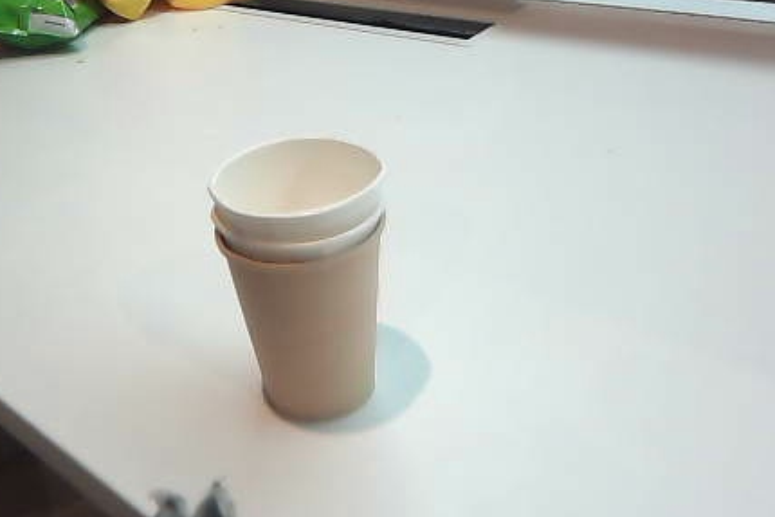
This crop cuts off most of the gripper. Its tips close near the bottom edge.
the tan cup @ column 310, row 312 offset from gripper (L/R): 2cm right
the white cup @ column 287, row 191 side-to-side offset relative to the gripper: 1cm right
fingertips to the white cup @ column 287, row 191 along approach axis: 26cm
